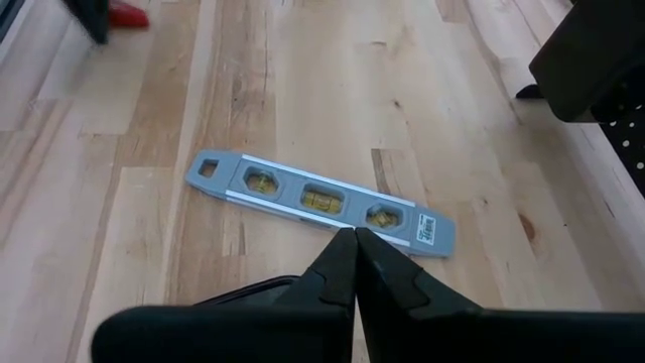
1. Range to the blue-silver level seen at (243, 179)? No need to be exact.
The depth is 27 centimetres.
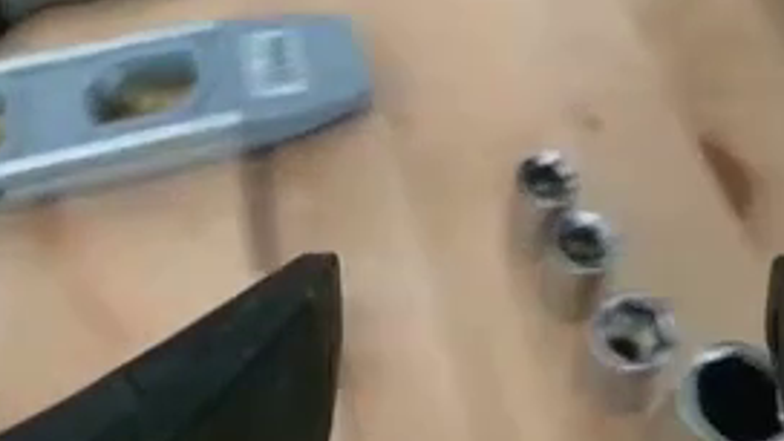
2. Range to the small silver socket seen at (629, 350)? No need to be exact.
The depth is 21 centimetres.
